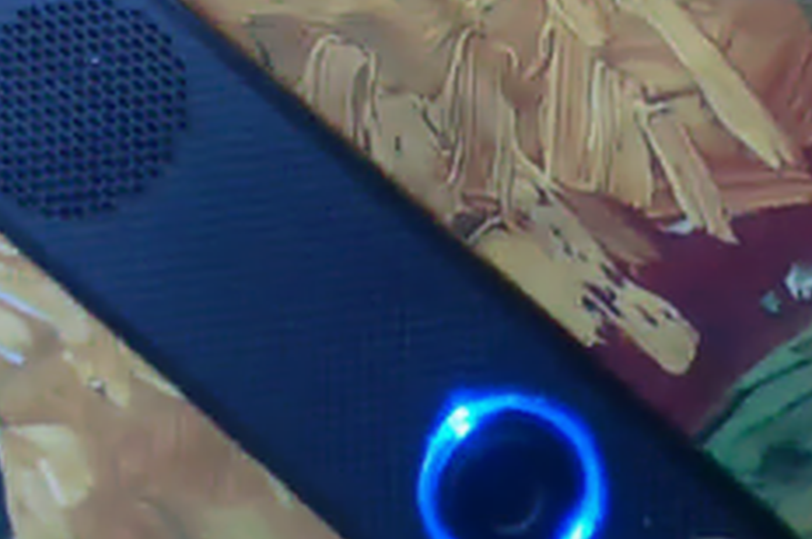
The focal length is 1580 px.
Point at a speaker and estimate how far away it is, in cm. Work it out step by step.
Location: (379, 365)
Opposite edges: (221, 425), (416, 205)
Size in pixels = sqrt((416 - 221)**2 + (425 - 205)**2) = 294 px
True size ~ 5.6 cm
Depth = focal length * true size / size in pixels = 1580 * 5.6 / 294 = 30.1 cm
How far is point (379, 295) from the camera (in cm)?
30.6
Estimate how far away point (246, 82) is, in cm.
30.9
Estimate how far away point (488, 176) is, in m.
0.364
